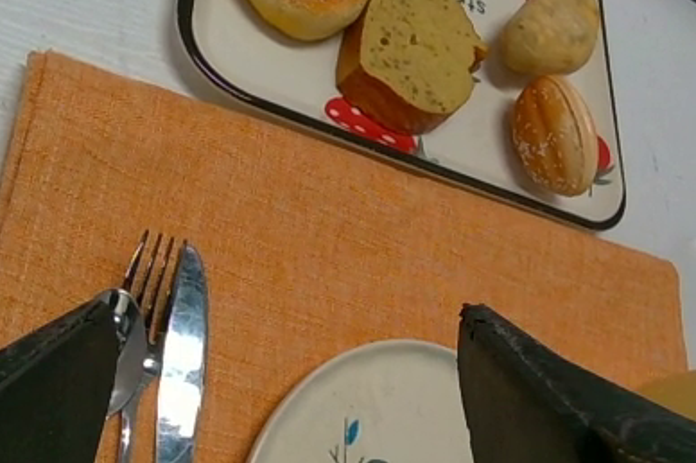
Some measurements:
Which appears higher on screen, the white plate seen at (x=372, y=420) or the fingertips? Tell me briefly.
The fingertips are higher in the photo.

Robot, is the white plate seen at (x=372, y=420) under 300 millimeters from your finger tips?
Yes.

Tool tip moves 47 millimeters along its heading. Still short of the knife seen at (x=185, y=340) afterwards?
Yes.

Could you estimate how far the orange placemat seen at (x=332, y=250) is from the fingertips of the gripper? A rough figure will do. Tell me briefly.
226 millimeters, roughly.

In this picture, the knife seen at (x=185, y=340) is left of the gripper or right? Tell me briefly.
Going by the photo, left.

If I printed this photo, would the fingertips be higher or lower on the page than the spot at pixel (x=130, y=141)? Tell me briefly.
The fingertips are lower in the photo.

